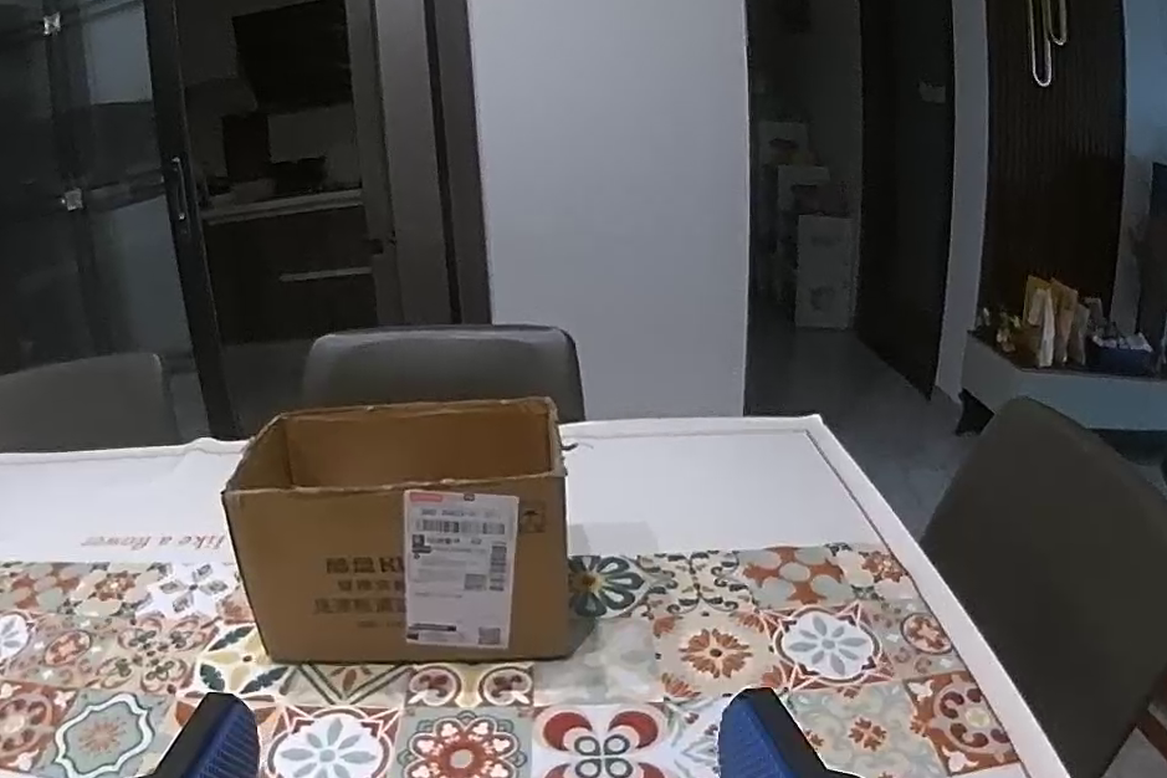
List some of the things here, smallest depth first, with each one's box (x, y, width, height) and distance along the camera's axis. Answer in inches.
- brown cardboard box: [224, 399, 346, 263], 19.7 in
- dark gray chair: [303, 324, 282, 99], 38.7 in

